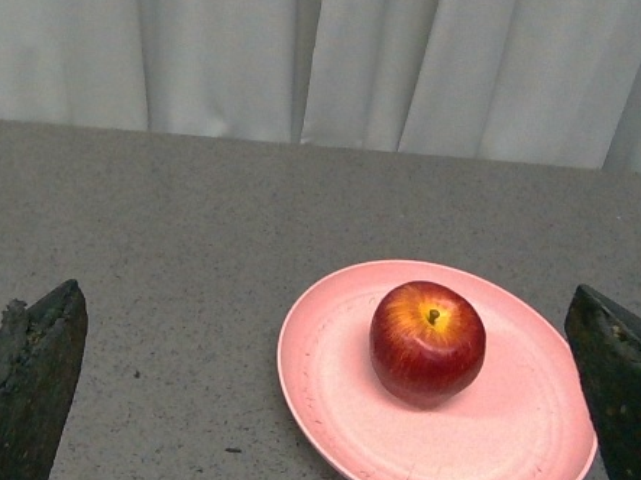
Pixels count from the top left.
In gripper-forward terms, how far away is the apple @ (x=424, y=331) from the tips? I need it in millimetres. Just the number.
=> 207
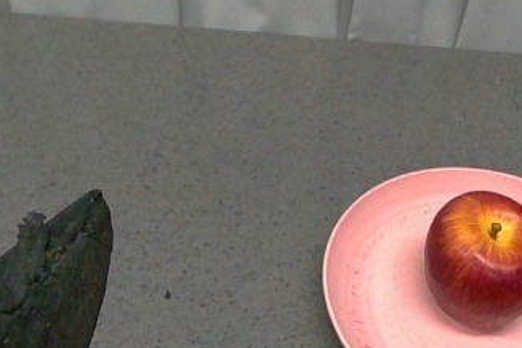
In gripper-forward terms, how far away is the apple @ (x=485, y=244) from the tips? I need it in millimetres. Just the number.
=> 209
